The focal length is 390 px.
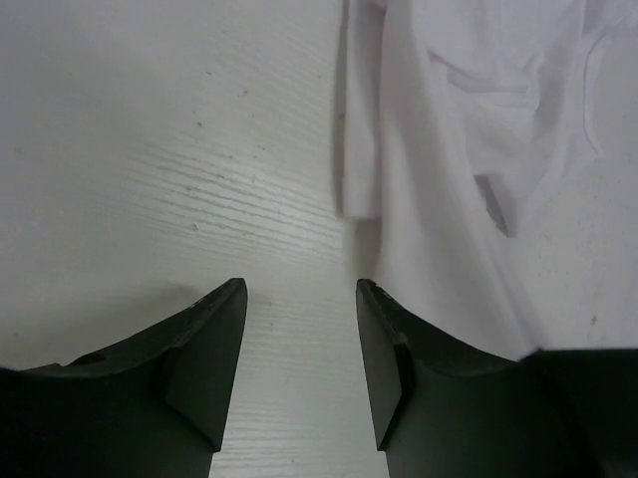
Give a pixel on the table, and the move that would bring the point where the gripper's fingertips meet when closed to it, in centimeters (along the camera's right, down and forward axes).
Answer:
(149,169), offset (-6.3, -4.8, 1.1)

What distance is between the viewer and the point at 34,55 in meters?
0.140

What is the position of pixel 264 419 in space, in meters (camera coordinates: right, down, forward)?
(-0.023, 0.085, 0.188)

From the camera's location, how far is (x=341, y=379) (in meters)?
0.212

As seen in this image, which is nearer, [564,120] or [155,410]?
[155,410]

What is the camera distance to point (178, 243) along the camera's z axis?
167mm

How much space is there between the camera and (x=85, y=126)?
0.486 ft

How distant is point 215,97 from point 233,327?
0.105 meters

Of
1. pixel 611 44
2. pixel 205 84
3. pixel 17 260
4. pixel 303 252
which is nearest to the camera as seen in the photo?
pixel 17 260

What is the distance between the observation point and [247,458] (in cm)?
18.3

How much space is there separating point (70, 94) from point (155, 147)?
0.114 ft

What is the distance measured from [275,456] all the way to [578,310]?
12.42 inches

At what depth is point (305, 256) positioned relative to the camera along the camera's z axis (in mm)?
200

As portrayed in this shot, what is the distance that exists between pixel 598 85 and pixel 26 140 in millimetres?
468

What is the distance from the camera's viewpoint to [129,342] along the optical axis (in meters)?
0.087

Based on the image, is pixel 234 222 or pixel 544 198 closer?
pixel 234 222

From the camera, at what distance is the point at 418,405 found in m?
0.066

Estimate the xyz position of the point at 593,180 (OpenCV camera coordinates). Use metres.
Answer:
(0.273, -0.062, 0.372)
